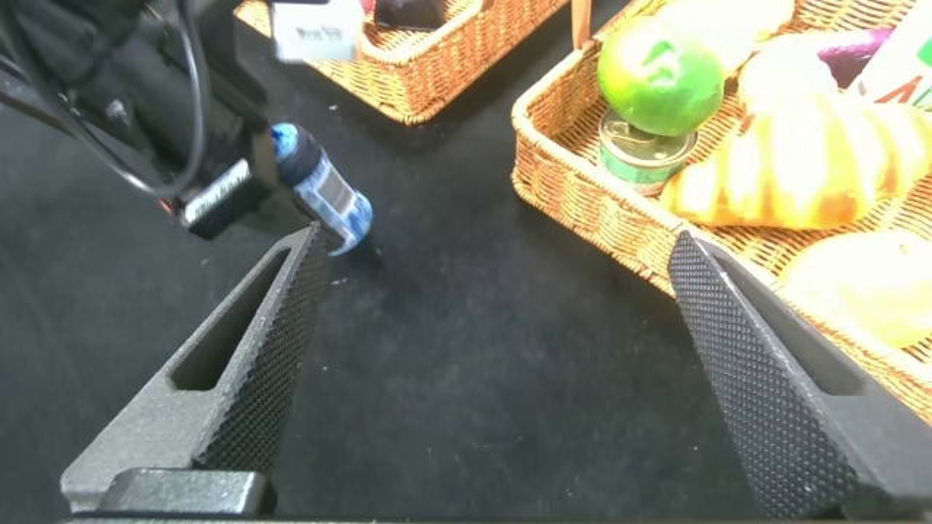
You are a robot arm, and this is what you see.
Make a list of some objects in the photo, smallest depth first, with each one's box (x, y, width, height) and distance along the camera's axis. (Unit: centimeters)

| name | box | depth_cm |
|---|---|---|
| black object | [61, 224, 265, 288] | 7.7 |
| black object | [0, 0, 285, 239] | 21.5 |
| croissant | [660, 95, 272, 135] | 26.2 |
| green lime | [597, 17, 127, 120] | 27.6 |
| green tin can | [599, 109, 99, 86] | 31.7 |
| purple eggplant | [765, 28, 129, 61] | 36.0 |
| wicker basket | [513, 0, 419, 424] | 36.1 |
| wicker basket | [237, 0, 331, 125] | 36.8 |

